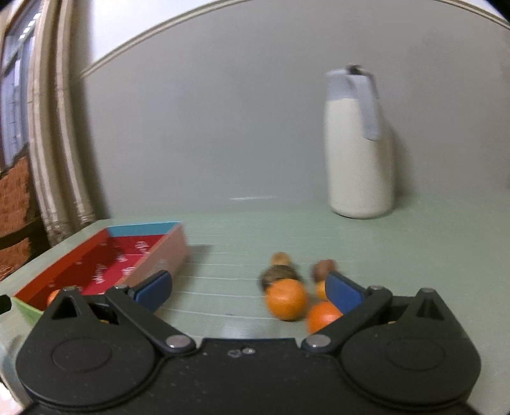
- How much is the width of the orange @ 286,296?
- 0.038 m
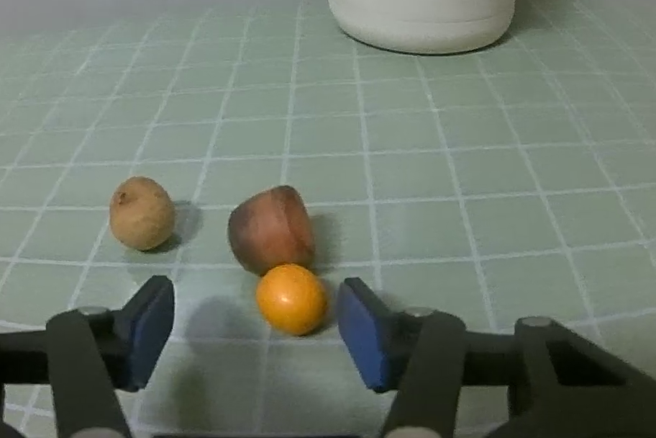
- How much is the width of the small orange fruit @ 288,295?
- 0.023 m
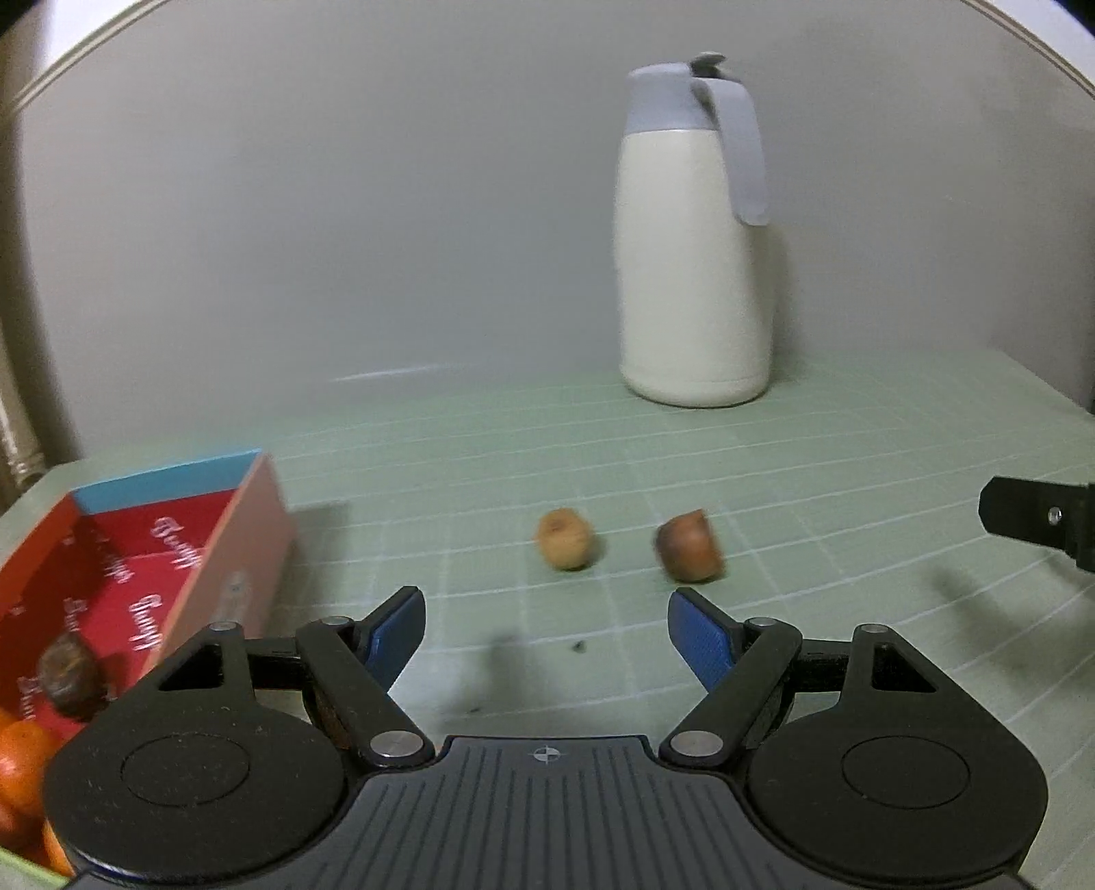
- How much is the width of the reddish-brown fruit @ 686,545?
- 0.025 m
